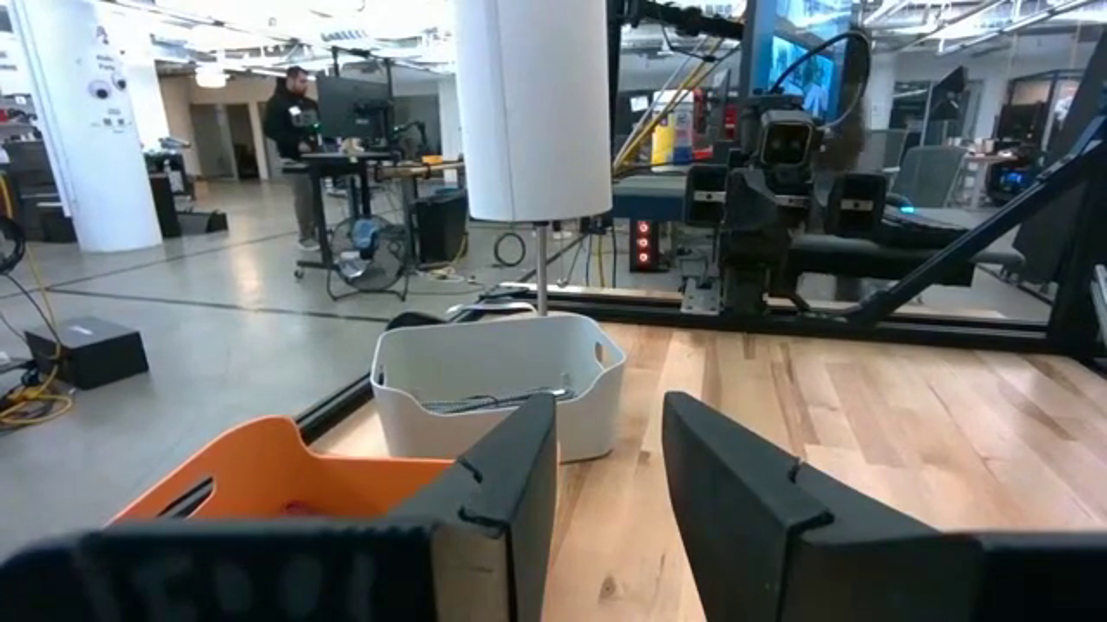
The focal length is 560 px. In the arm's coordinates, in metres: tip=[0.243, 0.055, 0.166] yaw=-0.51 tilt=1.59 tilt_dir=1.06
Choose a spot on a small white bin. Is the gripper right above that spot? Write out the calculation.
Small white bin: pixel (447, 361)
Going straight down, the gripper lands: below the picture
Offset right in the picture ~ -0.101 m
Offset up in the picture ~ 0.310 m
Picture right, in the arm's axes = (cos(yaw), sin(yaw)) = (cos(-0.51), sin(-0.51)) = (0.873, -0.488)
Picture up, in the arm's axes = (-sin(yaw), cos(yaw)) = (0.488, 0.873)
Move = offset right * picture right + offset up * picture up = -0.101 * (0.873, -0.488) + 0.310 * (0.488, 0.873) = (0.063, 0.320) m
New position = tip + move = (0.243, 0.055) + (0.063, 0.320) = (0.306, 0.375) m
Distance to move = sqrt(0.063**2 + 0.320**2) = 0.326 m
Lined up (within 0.02 m)? 0.326 >= 0.02, so no
